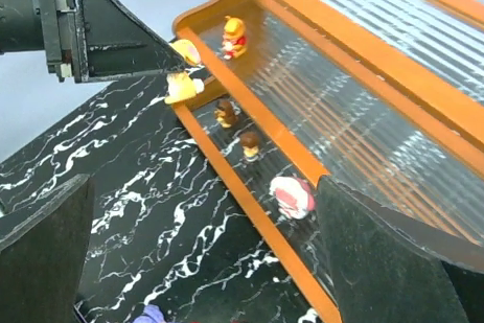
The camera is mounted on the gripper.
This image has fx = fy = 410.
How much lateral travel brings the tool tip in line with the yellow toy located at <233, 44>? -> My estimate is 0.033 m to the right.
What is the current distance between the fingertips and the pink-white toy located at <292, 192>? -> About 0.344 m straight-line.
The yellow toy located at <233, 44> — how far ahead of the fingertips along the approach axis? -> 0.328 m in the pointing direction.
